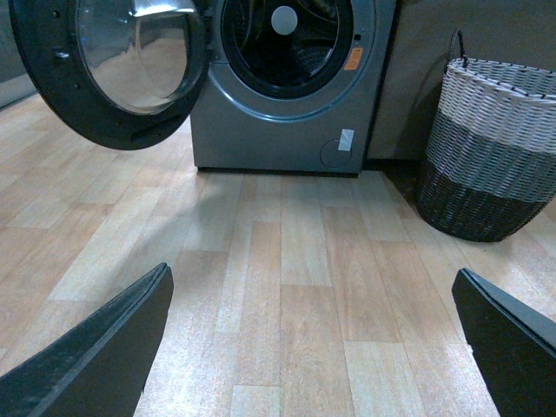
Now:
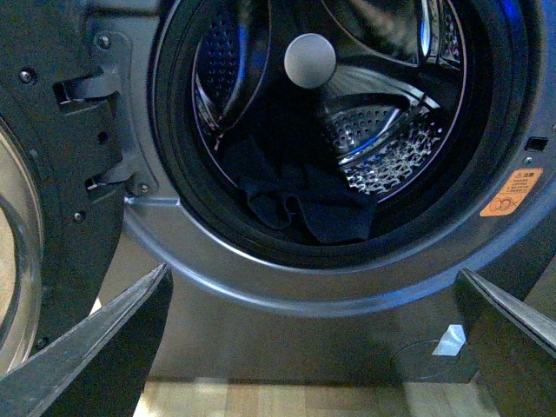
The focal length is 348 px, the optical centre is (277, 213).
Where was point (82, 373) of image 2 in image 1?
on the gripper
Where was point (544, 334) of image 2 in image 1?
on the gripper
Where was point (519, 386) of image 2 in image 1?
on the gripper
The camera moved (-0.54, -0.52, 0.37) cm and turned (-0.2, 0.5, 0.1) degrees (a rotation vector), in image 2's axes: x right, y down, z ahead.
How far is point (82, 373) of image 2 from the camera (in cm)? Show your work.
In image 1: it moves with the camera, so can't triangulate
Depth ≈ 6.2 cm
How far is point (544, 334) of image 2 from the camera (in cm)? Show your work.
In image 1: it moves with the camera, so can't triangulate
Depth ≈ 7.1 cm
